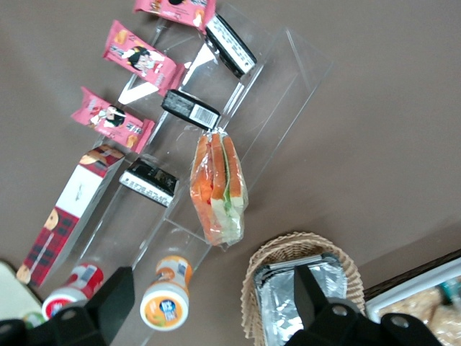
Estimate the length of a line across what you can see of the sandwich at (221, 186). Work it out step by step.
Physical size ≈ 5.6 cm
Endpoints: (190, 195), (244, 181)
Apparent size = sqrt((244 - 190)^2 + (195 - 181)^2) = 56 px
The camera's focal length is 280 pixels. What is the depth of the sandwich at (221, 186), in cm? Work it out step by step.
Depth = focal length * physical size / apparent size = 280 * 5.6 / 56 = 28.0 cm
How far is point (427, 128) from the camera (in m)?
0.516
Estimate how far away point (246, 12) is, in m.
0.458
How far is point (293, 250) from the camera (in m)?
0.542
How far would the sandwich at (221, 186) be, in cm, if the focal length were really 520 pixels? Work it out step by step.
Depth = focal length * physical size / apparent size = 520 * 5.6 / 56 = 52.0 cm
